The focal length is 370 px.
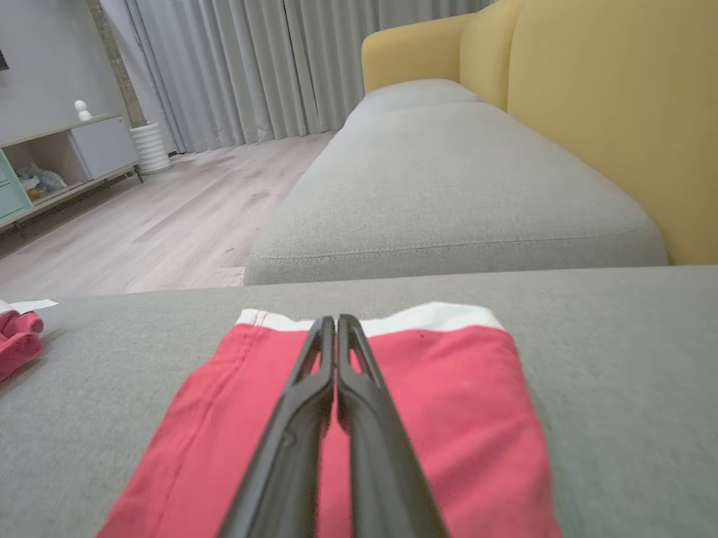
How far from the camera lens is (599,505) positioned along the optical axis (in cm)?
14.2

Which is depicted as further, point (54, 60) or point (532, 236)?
point (54, 60)

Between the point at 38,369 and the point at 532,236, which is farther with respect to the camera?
the point at 532,236

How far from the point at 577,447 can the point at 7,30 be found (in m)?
3.32

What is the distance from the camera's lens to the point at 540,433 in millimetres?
142

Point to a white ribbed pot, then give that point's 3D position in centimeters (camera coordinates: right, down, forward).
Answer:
(149, 147), at (-166.7, -96.7, 288.4)

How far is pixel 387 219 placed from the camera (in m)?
0.52

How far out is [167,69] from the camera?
332.3 cm

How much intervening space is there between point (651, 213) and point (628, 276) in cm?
29.5

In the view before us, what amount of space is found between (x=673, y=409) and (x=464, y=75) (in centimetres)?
232.1

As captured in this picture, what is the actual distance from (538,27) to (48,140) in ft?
8.60

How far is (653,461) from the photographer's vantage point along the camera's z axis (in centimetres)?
15.5

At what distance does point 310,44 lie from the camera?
318.6 cm

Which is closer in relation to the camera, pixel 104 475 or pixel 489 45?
pixel 104 475

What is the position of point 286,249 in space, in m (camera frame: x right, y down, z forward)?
(-0.103, -0.026, 0.517)

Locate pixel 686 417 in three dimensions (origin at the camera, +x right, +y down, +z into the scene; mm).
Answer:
(153, 69, 173)

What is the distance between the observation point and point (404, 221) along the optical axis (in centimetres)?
50.6

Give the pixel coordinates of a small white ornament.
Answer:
[83, 110]

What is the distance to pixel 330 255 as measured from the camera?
499 mm
